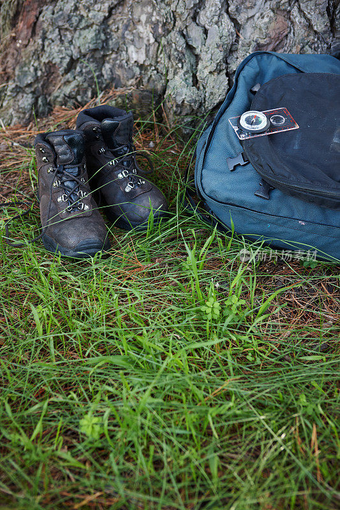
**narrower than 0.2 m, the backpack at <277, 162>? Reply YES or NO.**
NO.

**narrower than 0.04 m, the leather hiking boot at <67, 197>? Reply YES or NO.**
NO.

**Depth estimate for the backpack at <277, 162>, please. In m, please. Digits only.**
0.895

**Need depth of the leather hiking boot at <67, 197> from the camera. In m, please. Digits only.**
0.978

